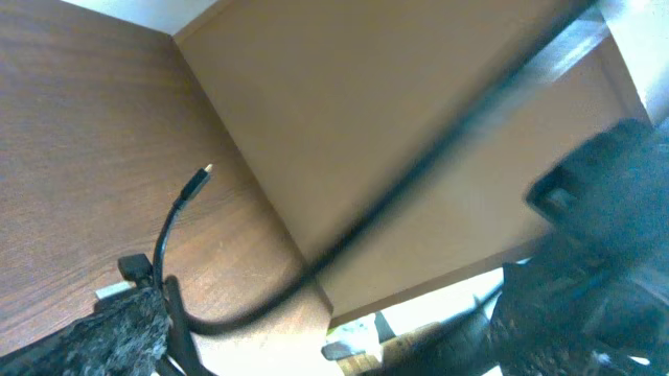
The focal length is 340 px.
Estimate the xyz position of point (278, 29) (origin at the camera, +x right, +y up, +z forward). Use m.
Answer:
(-0.131, 0.369, 0.783)

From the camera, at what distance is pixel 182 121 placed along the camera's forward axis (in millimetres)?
694

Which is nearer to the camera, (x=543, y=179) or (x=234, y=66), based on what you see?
(x=543, y=179)

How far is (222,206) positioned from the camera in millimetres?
678

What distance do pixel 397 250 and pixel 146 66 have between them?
2.242 ft

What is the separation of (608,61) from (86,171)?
935mm

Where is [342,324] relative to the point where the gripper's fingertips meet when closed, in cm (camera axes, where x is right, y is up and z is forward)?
(2.0, -32.6, 80.2)

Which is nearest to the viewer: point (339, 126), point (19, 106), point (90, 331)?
point (90, 331)

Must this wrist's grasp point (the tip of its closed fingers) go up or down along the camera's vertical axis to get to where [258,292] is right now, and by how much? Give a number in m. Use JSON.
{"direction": "down", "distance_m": 0.167}

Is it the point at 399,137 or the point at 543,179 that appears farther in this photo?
the point at 399,137

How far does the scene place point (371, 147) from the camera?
0.799 meters

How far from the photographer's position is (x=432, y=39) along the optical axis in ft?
2.373

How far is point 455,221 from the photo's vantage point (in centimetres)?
79.4

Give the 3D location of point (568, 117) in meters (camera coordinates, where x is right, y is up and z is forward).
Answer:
(0.488, 0.149, 0.704)

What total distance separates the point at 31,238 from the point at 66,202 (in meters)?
0.062

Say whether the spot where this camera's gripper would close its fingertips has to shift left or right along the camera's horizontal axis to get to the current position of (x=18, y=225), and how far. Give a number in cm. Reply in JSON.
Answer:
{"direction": "left", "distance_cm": 32.8}

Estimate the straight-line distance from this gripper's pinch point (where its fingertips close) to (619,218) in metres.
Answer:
0.148

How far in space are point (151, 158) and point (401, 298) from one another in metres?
0.650

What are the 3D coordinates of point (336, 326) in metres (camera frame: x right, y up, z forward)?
(0.002, -0.362, 0.891)

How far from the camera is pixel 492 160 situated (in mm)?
750

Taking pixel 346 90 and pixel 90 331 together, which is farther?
pixel 346 90

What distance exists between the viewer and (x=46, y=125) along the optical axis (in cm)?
42.7

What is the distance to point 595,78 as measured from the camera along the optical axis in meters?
0.681

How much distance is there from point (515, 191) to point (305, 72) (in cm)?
55.0

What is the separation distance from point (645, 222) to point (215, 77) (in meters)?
0.859

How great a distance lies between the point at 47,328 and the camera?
1.083 ft

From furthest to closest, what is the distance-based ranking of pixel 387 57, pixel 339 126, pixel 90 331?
pixel 339 126
pixel 387 57
pixel 90 331
